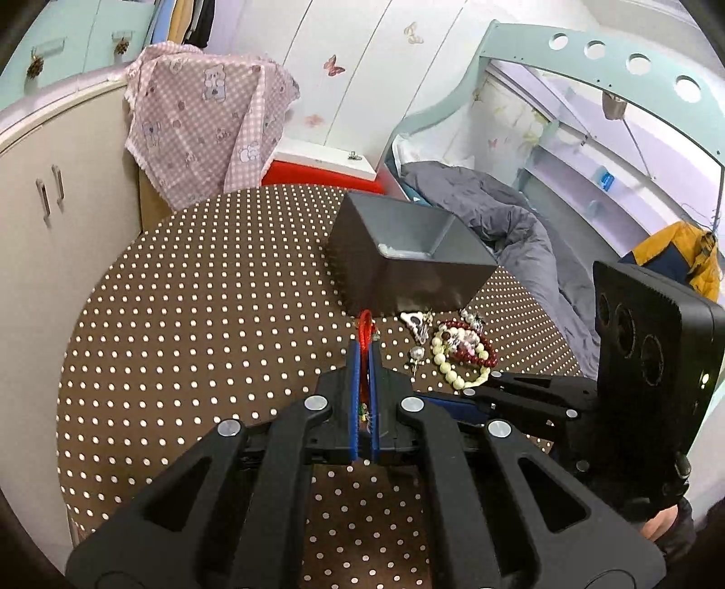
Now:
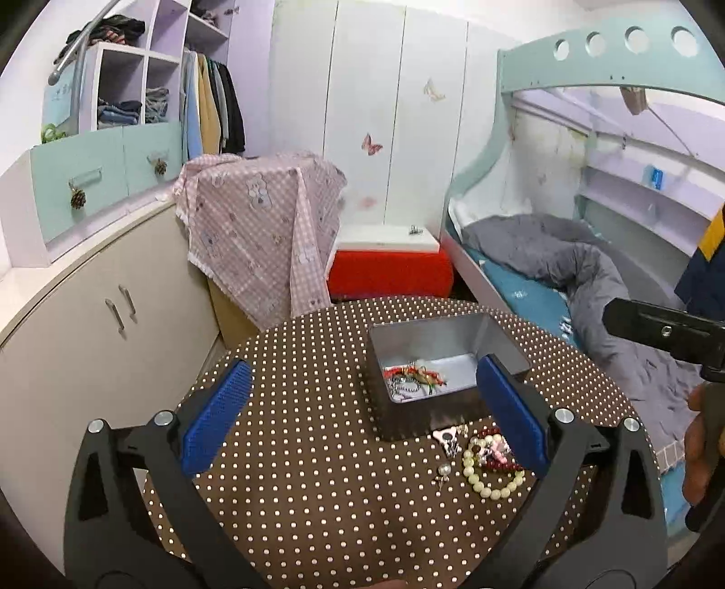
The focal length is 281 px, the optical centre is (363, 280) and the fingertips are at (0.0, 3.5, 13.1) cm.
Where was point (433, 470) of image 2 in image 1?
[404, 353]
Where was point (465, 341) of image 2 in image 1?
[424, 238]
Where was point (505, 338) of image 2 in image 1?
[471, 238]
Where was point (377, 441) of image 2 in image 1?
[343, 315]
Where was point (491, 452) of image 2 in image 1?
[460, 342]
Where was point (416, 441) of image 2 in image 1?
[384, 322]
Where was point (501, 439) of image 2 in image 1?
[466, 332]
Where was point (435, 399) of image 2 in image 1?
[419, 265]
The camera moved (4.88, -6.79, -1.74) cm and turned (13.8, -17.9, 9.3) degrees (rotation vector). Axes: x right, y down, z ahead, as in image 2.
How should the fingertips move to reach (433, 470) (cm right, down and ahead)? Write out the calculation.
Same point in image 1: (404, 353)
Lens distortion: too large to triangulate
Depth by eye ≈ 19.5 cm
Right of the camera ≈ 6.0 cm
Down from the camera ≈ 16.3 cm
Offset = (right, down, depth) − fingertips = (6.0, 16.3, 19.5) − (0.0, 3.5, 13.1) = (6.0, 12.8, 6.4) cm
Would the fingertips close on that exact spot? no
